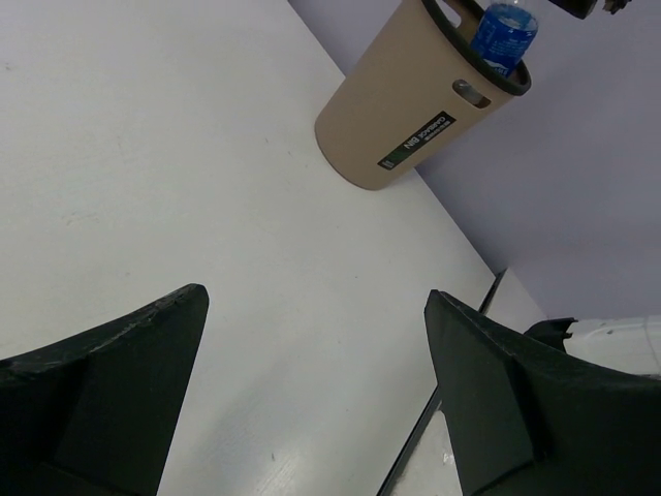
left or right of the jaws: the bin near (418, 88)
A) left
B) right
B) right
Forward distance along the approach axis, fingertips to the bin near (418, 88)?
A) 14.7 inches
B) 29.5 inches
A) 14.7 inches
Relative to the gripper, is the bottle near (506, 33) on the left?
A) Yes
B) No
B) No
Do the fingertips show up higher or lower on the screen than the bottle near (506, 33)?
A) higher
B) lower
B) lower
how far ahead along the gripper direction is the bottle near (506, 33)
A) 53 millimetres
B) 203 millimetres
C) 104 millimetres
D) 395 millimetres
D) 395 millimetres
